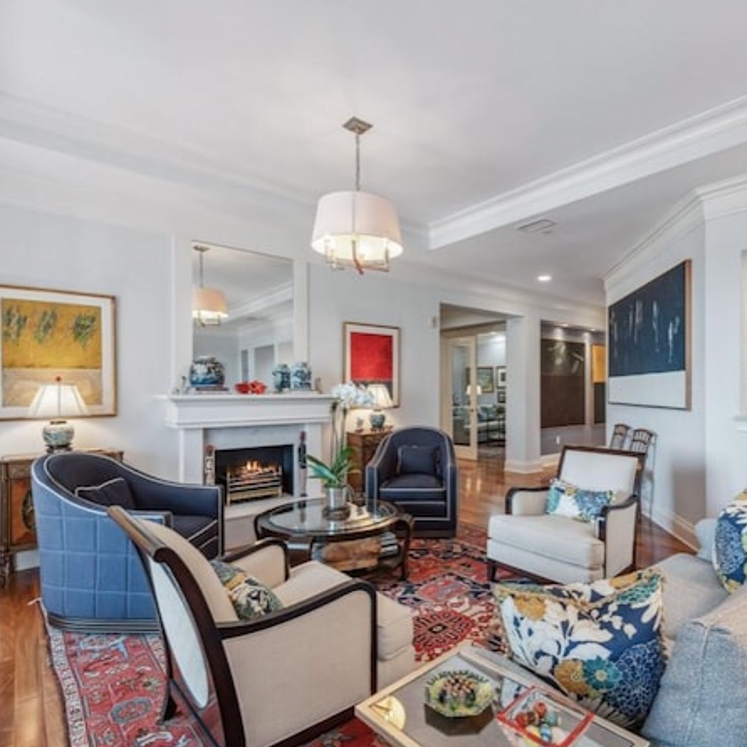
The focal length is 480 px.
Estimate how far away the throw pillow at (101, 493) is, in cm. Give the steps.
Endpoints: (75, 491), (133, 497)
Real span: about 35.1 cm
Span in the image = sqrt((133 - 75)^2 + (497 - 491)^2) = 58 px
Distance = focal length * real span / span in the image = 480 * 35.1 / 58 = 290.5 cm
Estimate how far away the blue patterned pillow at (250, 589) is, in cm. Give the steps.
Endpoints: (219, 560), (250, 620)
Real span: about 22.5 cm
Span in the image = sqrt((250 - 219)^2 + (620 - 560)^2) = 68 px
Distance = focal length * real span / span in the image = 480 * 22.5 / 68 = 158.8 cm
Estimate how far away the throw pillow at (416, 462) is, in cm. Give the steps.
Endpoints: (397, 459), (439, 459)
Real span: about 38.5 cm
Span in the image = 439 - 397 = 42 px
Distance = focal length * real span / span in the image = 480 * 38.5 / 42 = 440.0 cm
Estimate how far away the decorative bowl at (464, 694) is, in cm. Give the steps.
Endpoints: (425, 694), (496, 694)
Real span: about 16.7 cm
Span in the image = 496 - 425 = 71 px
Distance = focal length * real span / span in the image = 480 * 16.7 / 71 = 112.9 cm
